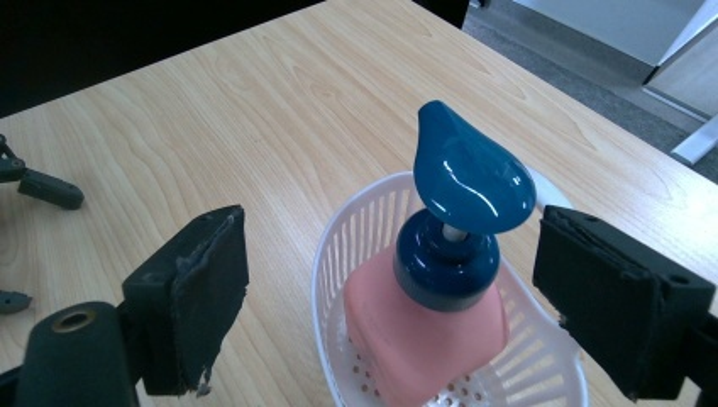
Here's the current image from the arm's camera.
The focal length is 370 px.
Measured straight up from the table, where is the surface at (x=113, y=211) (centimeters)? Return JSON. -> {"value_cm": 0.0}
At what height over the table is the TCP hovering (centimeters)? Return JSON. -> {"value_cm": 15.3}
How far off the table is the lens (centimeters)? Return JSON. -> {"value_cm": 24.9}
